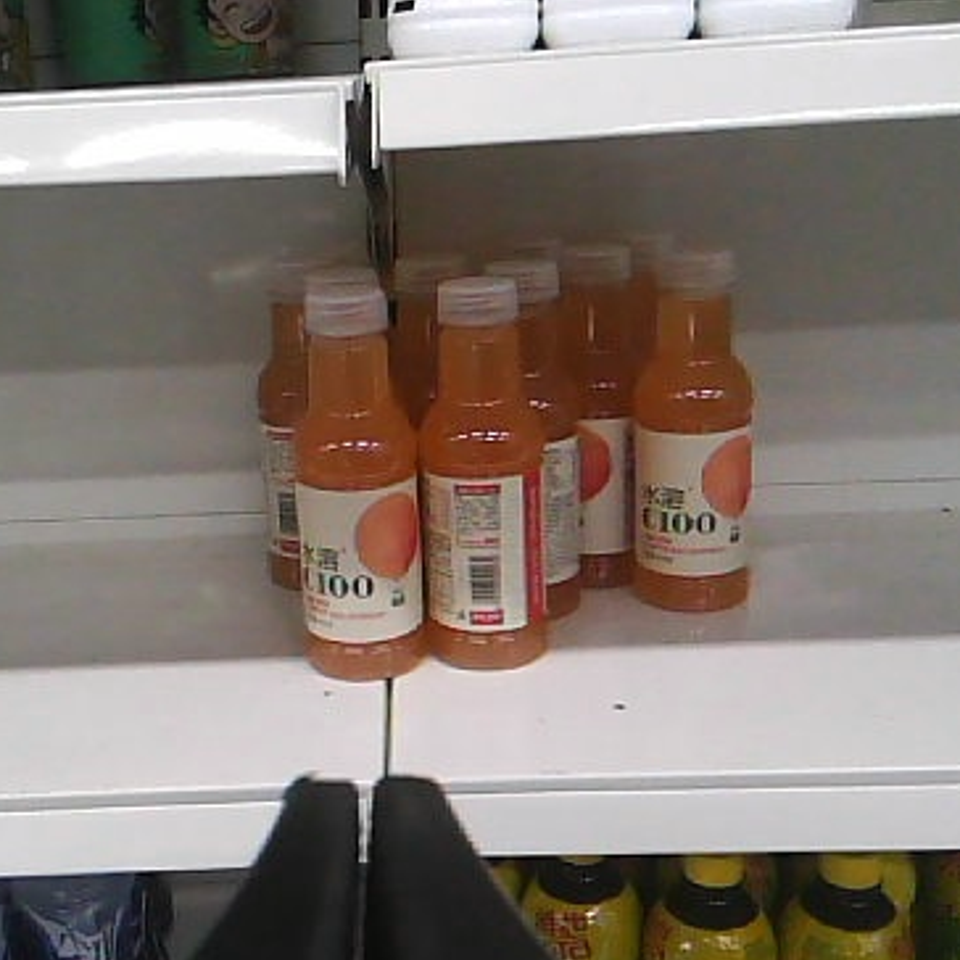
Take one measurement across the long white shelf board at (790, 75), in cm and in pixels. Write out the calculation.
Real size ≈ 2.9 cm
Edges: (788, 36), (793, 123)
Size in pixels = sqrt((793 - 788)^2 + (123 - 36)^2) = 87 px
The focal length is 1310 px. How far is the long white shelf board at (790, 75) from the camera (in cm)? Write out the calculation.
Depth = focal length * real size / size in pixels = 1310 * 2.9 / 87 = 43.7 cm
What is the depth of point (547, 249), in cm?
75.5
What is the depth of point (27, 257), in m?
0.838
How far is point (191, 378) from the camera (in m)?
0.861
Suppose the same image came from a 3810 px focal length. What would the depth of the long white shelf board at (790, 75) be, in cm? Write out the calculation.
Depth = focal length * real size / size in pixels = 3810 * 2.9 / 87 = 127.0 cm
